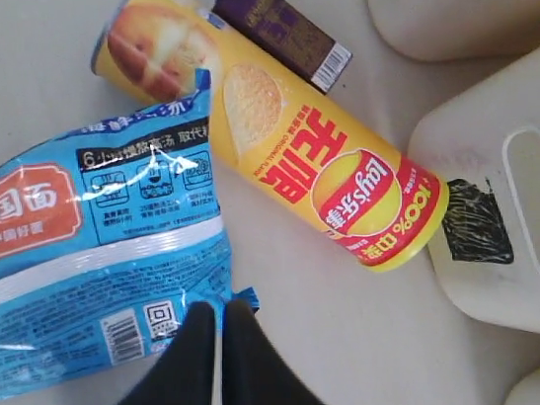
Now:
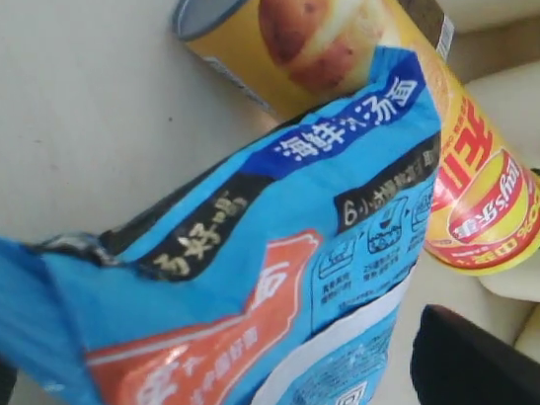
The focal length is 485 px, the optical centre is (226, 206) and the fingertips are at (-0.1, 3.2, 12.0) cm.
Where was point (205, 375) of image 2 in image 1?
out of view
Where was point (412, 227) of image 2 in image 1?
[185, 186]
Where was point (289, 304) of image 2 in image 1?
[72, 217]
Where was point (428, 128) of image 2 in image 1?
[194, 118]
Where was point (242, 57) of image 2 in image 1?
[116, 80]
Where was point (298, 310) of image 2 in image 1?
[82, 223]
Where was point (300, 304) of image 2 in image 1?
[83, 220]
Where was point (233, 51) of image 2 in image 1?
[110, 77]
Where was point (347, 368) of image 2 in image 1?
[143, 282]
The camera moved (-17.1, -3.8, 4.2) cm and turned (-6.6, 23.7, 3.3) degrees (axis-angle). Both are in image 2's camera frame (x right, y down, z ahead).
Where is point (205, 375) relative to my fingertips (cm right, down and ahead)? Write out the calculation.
Same point in image 1: out of view, so can't triangulate
Depth ≈ 10.3 cm
Right of the camera = (x − centre x) × depth ÷ focal length = (205 − 226) × 10.3 ÷ 485 = -0.4 cm
Down from the camera = (y − centre y) × depth ÷ focal length = (375 − 206) × 10.3 ÷ 485 = 3.6 cm
From the fingertips = (right, down, depth) − fingertips = (-0.4, 3.6, 10.3) − (-0.1, 3.2, 12.0) = (-0.3, 0.4, -1.7) cm
Would closing now pinch that exact spot? yes
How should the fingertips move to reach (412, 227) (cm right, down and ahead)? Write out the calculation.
Same point in image 1: (185, 186)
Lens distortion: small
With the camera's turn undone = (185, 186) rotated by (6.6, -23.7, -3.3) degrees = (-43, 131)
Shift in x = -43 − 412 = -455 px
Pixels from centre = -43 − 226 = -269 px
Depth = (focal length × move right − pixels from centre × move ahead) ÷ shift = (485 × (-17.1) − (-269) × 4.2) ÷ (-455) = (-8293.5 − (-1129.8)) ÷ (-455) = -7163.7 ÷ (-455) = 15.7 cm
Right of the camera = (x − centre x) × depth ÷ focal length = (412 − 226) × 15.7 ÷ 485 = 6.0 cm
Down from the camera = (y − centre y) × depth ÷ focal length = (227 − 206) × 15.7 ÷ 485 = 0.7 cm
From the fingertips = (right, down, depth) − fingertips = (6.0, 0.7, 15.7) − (-0.1, 3.2, 12.0) = (6.1, -2.5, 3.7) cm
Would closing now pinch that exact spot? no
